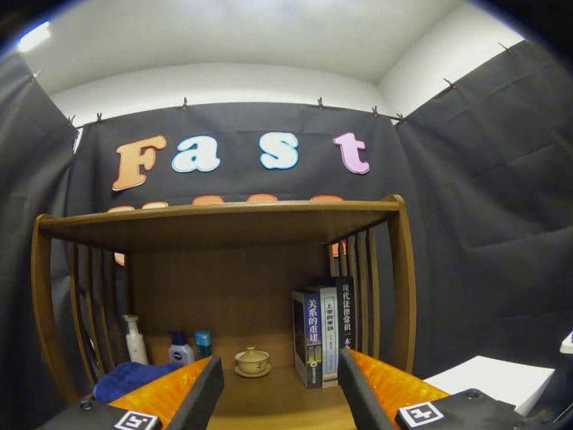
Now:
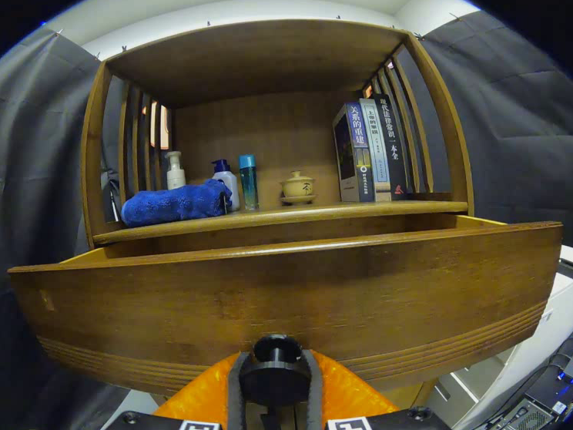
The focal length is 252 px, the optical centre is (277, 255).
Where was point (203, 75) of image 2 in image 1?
[156, 240]
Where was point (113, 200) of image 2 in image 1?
hidden
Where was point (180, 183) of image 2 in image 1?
[140, 351]
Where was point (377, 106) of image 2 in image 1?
[338, 296]
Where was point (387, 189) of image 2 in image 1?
[334, 378]
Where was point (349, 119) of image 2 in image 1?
[306, 313]
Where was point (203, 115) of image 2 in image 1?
[161, 267]
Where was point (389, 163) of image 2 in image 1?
[339, 356]
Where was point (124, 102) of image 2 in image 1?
[71, 273]
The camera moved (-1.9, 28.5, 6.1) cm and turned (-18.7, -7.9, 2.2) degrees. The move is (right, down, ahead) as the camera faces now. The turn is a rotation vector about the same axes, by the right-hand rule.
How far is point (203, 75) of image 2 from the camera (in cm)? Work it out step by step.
In image 1: (156, 240)
Lens distortion: too large to triangulate
Depth by eye ≈ 40.8 cm
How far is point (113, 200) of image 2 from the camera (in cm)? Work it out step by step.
In image 1: hidden, so can't triangulate
Depth by eye ≈ 104.3 cm
